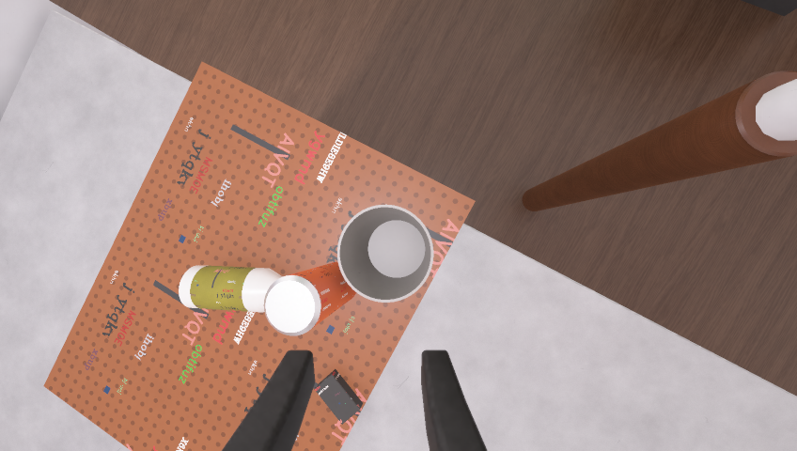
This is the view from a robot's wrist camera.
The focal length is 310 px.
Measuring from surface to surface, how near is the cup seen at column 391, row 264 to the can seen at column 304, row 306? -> ~1.1 centimetres
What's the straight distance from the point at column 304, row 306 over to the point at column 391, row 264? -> ~14.3 centimetres
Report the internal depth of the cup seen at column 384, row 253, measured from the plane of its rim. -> ~8.3 centimetres
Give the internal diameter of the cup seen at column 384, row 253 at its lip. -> ~9.1 centimetres
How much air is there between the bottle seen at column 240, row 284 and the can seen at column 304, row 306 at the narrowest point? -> ~1.7 centimetres
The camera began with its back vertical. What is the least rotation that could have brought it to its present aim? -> ~82°
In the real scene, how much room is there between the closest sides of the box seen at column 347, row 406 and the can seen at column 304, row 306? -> ~8.4 centimetres
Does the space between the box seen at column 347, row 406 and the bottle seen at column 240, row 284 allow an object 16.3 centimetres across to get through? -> no
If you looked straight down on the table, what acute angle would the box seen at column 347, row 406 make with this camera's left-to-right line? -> ~48°
